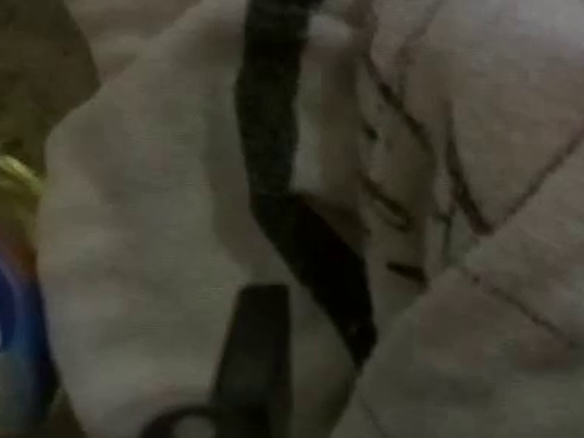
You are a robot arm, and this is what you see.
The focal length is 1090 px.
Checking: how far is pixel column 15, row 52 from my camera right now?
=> roughly 235 millimeters
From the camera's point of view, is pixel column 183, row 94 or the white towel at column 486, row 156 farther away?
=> pixel column 183, row 94
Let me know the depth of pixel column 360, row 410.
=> roughly 182 millimeters
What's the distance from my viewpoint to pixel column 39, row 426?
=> roughly 219 millimeters
